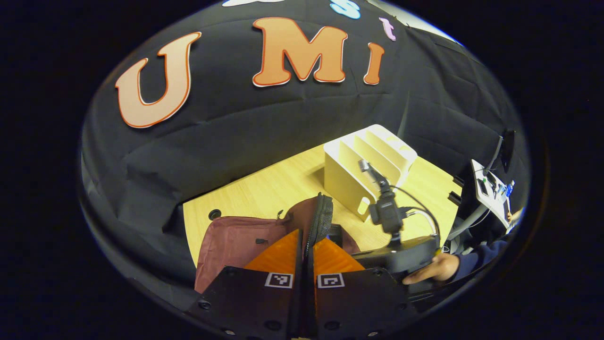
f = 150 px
Q1. Can you tell how far point 216,154 is from the camera?
(A) 214 mm
(B) 310 mm
(C) 654 mm
(D) 450 mm
A1. (D)

Q2. Where along the depth axis is point 381,271, counting from the camera?
(A) 62 mm
(B) 101 mm
(C) 38 mm
A2. (A)

Q3. Is point 189,122 at less than 100 mm from the camera?
(A) Yes
(B) No
A3. (B)

